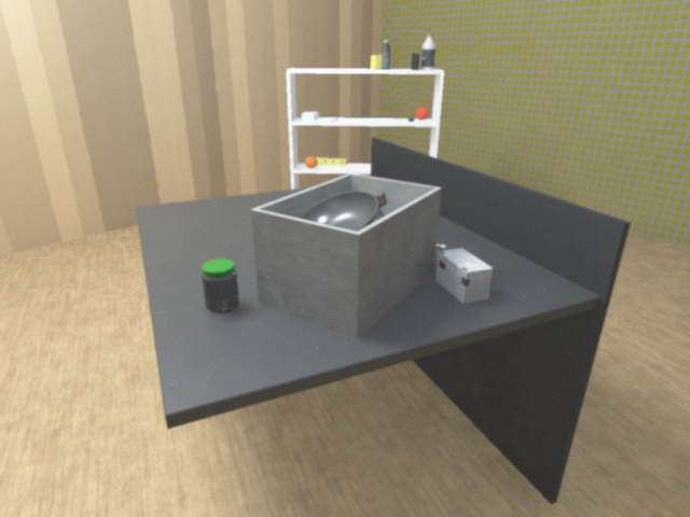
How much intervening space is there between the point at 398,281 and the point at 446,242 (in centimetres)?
41.5

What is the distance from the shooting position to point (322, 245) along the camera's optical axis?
0.89 metres

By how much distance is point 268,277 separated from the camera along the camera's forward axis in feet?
3.30

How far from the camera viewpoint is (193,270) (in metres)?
1.21

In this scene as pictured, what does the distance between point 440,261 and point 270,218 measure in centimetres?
43.1

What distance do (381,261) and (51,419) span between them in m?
1.44

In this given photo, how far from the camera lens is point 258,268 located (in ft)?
3.33

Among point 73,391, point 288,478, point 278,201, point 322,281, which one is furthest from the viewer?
point 73,391

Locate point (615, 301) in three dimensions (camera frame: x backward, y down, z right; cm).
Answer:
(-247.5, 22.5, 142.4)

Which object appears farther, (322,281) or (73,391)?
(73,391)

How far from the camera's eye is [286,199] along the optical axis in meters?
1.04

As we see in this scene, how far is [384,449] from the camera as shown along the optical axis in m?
1.54

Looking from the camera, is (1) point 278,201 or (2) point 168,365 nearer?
(2) point 168,365

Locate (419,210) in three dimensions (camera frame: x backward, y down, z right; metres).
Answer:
(-1.047, -0.107, 0.167)

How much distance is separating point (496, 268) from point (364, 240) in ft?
1.70

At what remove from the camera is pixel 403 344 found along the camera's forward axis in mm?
909

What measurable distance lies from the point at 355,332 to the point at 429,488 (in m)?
0.77

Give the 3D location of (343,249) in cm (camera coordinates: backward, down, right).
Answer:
(-86.7, -1.7, -0.3)

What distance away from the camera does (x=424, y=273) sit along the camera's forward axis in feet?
3.81

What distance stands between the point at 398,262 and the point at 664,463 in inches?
47.69

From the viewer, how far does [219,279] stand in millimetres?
977

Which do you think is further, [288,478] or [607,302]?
[288,478]

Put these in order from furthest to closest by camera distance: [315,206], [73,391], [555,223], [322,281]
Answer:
1. [73,391]
2. [555,223]
3. [315,206]
4. [322,281]
